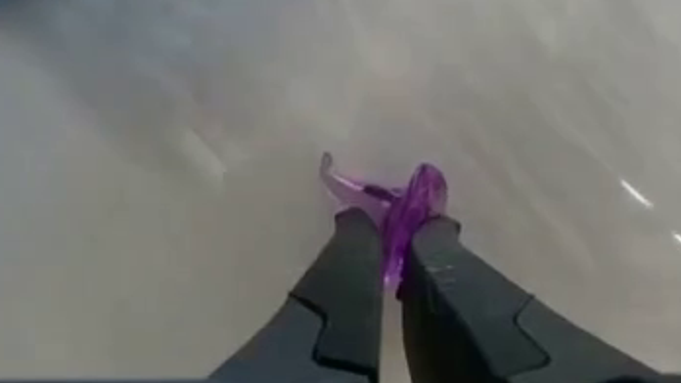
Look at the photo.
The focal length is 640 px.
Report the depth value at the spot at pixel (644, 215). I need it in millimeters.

approximately 101 millimeters

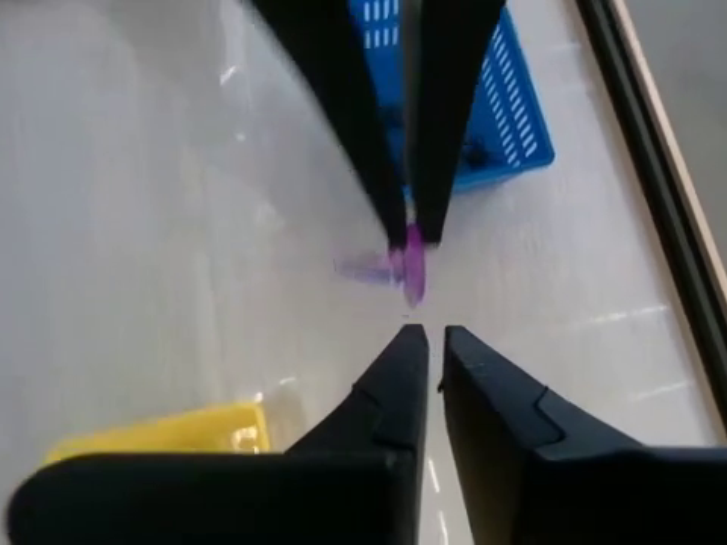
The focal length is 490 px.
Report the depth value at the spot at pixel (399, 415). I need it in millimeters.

approximately 67 millimeters

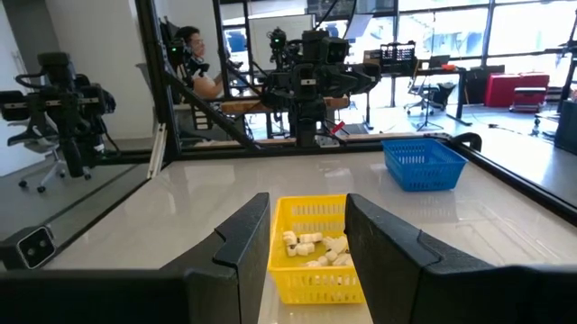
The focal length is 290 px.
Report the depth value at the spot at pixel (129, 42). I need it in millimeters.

approximately 3105 millimeters

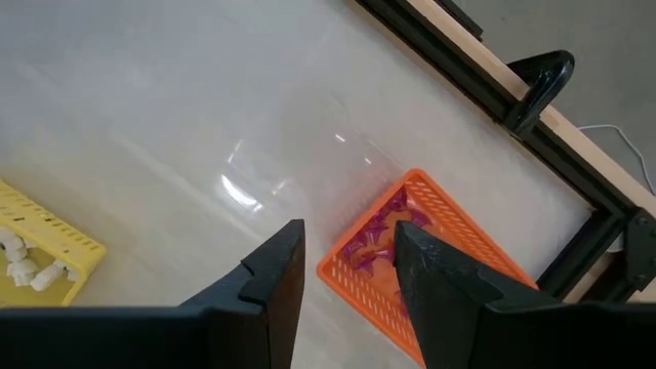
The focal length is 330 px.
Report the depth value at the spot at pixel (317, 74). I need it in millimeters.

approximately 291 millimeters

